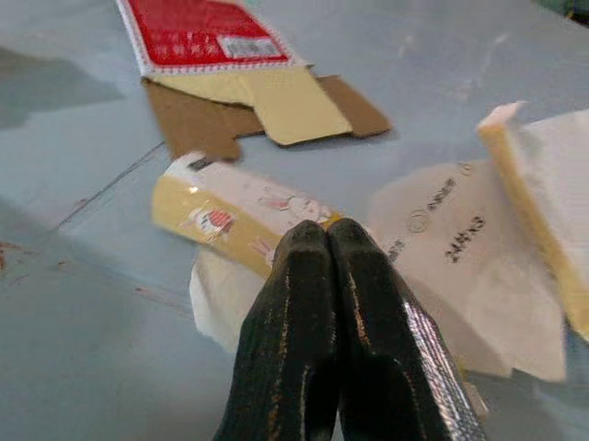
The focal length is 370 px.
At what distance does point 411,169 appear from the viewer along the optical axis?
0.17 m

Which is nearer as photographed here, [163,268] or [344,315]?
[344,315]

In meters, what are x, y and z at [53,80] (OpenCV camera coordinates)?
(-0.104, -0.059, 0.162)

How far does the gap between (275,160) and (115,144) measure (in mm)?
62

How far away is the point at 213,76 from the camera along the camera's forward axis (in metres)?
0.18

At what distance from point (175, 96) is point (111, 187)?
60mm

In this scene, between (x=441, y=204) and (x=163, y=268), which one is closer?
(x=163, y=268)

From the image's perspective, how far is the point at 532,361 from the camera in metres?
0.10

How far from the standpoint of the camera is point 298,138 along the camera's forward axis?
0.540 feet

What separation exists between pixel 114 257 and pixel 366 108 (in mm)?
148

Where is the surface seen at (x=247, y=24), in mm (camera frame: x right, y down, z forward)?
(-28, -114, 222)

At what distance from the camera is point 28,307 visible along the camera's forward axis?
9.6 centimetres

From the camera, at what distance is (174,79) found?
168mm

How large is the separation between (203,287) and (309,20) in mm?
244

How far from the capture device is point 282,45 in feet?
0.73

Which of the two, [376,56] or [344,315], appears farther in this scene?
[376,56]

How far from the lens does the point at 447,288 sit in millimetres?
118

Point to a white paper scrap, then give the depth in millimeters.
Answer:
(443, 247), 126 millimeters
